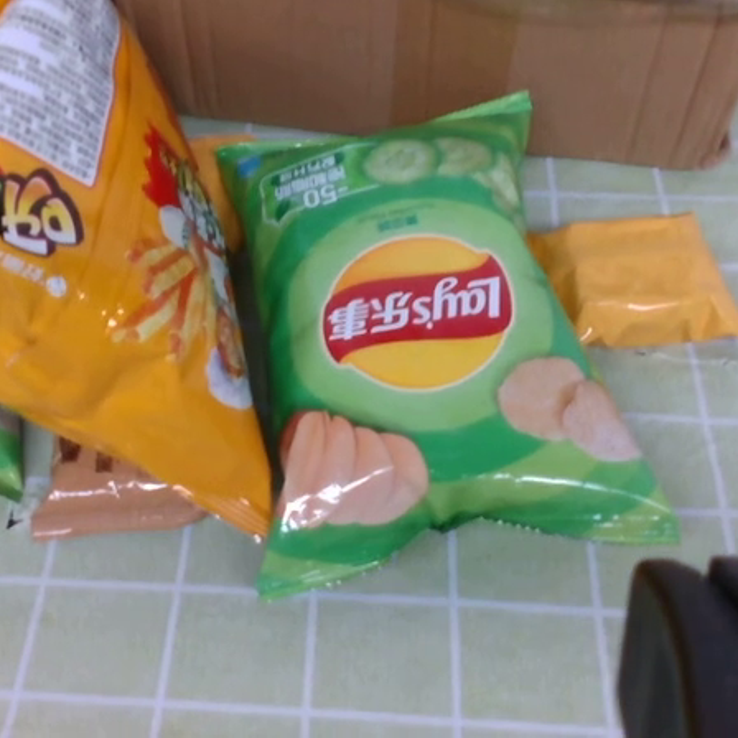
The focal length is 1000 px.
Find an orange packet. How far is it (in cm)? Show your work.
Position in the image: (638, 284)
Opposite edges: (635, 219), (647, 344)
Apparent span = √((647 - 635)² + (344 - 219)²) = 126 px
True span ≈ 5.3 cm
Distance from the camera = focal length × true span / apparent span = 1000 × 5.3 / 126 = 42.1 cm
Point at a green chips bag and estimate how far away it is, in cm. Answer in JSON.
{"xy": [437, 391], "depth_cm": 33.5}
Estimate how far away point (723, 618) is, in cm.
9.8
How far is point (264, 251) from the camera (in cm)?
38.7
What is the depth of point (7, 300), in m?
0.280
